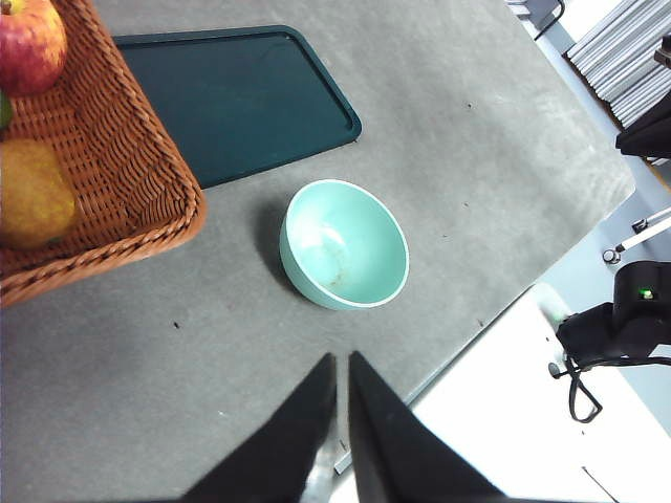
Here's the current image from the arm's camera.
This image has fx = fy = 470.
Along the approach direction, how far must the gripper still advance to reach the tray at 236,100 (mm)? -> 399 mm
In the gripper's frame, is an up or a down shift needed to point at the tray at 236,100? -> Up
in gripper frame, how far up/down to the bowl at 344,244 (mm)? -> Down by 87 mm
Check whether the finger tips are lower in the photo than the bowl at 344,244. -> Yes
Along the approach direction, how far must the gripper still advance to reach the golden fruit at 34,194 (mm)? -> 179 mm
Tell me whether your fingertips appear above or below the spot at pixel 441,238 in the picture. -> Below
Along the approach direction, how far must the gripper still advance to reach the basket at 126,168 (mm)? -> 252 mm
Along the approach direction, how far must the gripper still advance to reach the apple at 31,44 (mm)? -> 239 mm
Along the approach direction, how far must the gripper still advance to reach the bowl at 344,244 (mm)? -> 340 mm
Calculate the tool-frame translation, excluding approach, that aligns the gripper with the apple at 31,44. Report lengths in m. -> Left by 0.208 m / up by 0.090 m
